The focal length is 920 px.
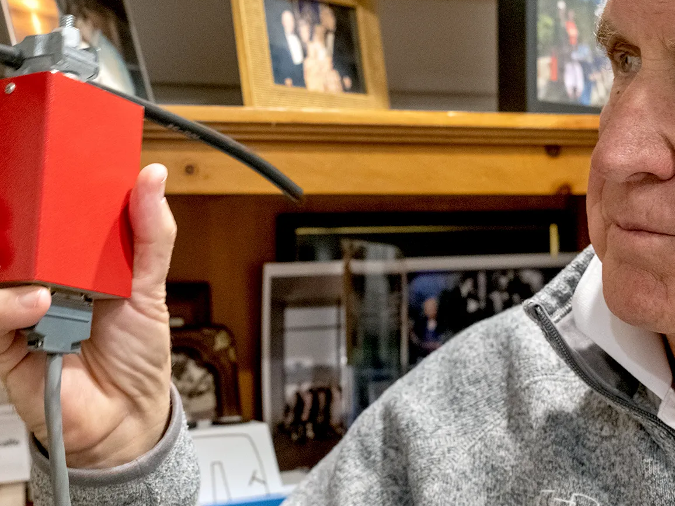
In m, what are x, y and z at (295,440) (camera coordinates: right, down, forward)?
(-0.06, 0.28, 1.38)

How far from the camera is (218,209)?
1383 millimetres

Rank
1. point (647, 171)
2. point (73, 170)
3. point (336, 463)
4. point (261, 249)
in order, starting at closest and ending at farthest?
point (73, 170), point (647, 171), point (336, 463), point (261, 249)

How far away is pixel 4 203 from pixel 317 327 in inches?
35.3

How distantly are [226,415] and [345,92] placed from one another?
488mm

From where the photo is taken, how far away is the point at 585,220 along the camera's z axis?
154 cm

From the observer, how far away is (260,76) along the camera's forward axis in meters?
1.14

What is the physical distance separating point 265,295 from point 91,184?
0.83m

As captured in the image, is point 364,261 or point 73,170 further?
point 364,261

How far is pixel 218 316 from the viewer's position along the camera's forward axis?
1390 mm

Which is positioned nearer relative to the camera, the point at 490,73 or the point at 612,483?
the point at 612,483

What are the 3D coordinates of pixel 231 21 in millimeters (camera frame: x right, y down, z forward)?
(-160, -350, 1383)

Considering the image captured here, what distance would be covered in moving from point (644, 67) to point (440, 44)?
0.78 metres

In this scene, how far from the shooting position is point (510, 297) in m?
1.47

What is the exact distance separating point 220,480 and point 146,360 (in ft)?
1.85

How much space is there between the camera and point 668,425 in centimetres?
76

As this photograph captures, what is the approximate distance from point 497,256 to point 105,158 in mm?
991

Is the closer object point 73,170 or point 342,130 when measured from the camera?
point 73,170

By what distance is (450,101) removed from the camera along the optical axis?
150cm

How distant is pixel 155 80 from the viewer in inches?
52.8

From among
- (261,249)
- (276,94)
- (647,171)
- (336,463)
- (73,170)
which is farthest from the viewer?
(261,249)

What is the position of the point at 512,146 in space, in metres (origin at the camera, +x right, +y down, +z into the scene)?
(0.23, -0.14, 1.20)

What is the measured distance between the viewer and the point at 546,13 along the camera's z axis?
1.26 m
